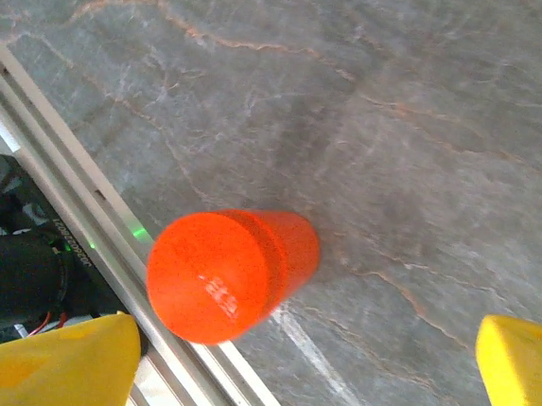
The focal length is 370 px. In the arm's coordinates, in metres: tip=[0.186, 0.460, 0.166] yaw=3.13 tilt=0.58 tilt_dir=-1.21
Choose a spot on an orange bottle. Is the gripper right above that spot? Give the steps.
Orange bottle: pixel (223, 267)
Going straight down, the gripper lands at: (360, 267)
Gap right in the image ≈ -0.039 m
Gap up in the image ≈ 0.013 m
Image right, in the arm's axes = (cos(yaw), sin(yaw)) = (cos(3.13), sin(3.13)) = (-1.000, 0.012)
Image up, in the arm's axes = (-sin(yaw), cos(yaw)) = (-0.012, -1.000)
Move = gap right * image right + gap up * image up = -0.039 * (-1.000, 0.012) + 0.013 * (-0.012, -1.000) = (0.039, -0.013) m
Goal = tip + move = (0.186, 0.460) + (0.039, -0.013) = (0.225, 0.447) m
Distance to move = sqrt(0.039^2 + (-0.013)^2) = 0.041 m
Lined up (within 0.02 m)? 0.041 >= 0.02, so no
